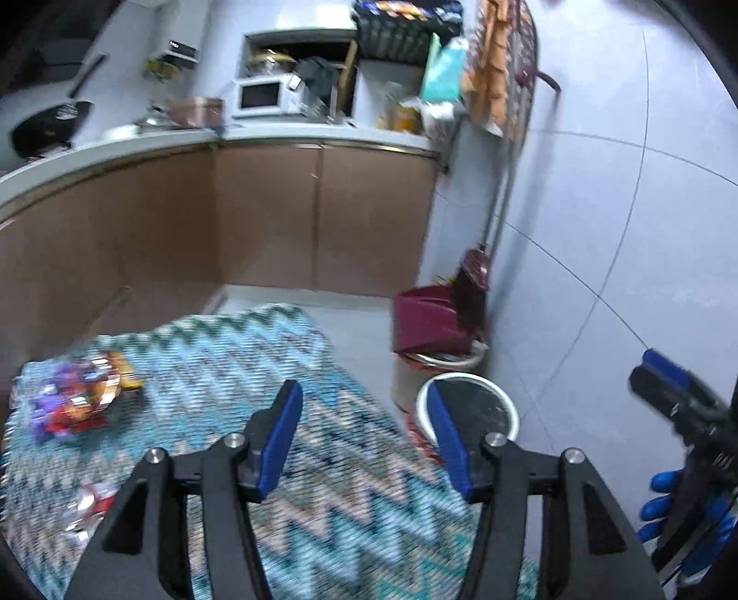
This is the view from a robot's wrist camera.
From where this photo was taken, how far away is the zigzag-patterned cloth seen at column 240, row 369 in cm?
35.5 centimetres, roughly.
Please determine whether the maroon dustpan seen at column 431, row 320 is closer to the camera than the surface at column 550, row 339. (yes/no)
No.
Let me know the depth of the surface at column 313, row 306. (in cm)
Around 132.4 centimetres.
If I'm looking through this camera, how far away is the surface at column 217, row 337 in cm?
That's 39.5 centimetres.
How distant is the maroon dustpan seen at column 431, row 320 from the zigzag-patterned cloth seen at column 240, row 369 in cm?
They're about 58.9 centimetres apart.
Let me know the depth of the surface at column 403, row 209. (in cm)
The camera is 107.5 centimetres from the surface at column 403, row 209.
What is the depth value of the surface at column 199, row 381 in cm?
Estimated at 32.4 centimetres.
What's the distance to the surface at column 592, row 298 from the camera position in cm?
The surface at column 592, row 298 sits about 41.2 centimetres away.
